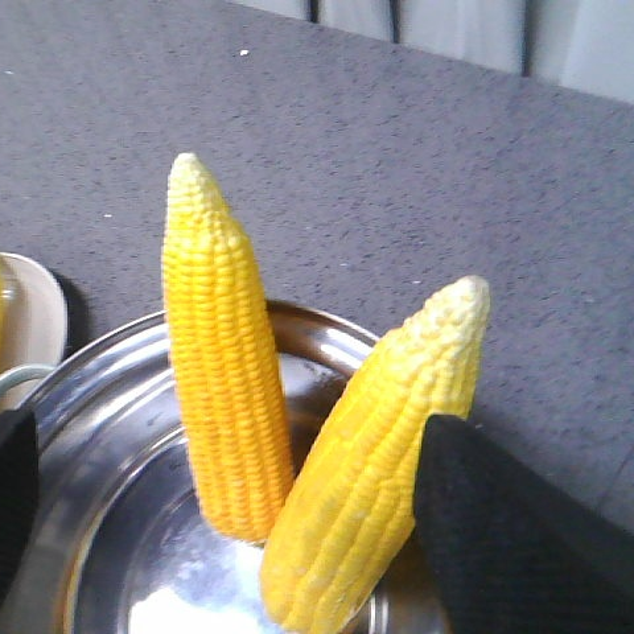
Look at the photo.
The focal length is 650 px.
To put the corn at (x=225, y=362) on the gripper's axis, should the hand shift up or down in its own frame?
down

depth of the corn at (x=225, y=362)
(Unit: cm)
26.1 centimeters

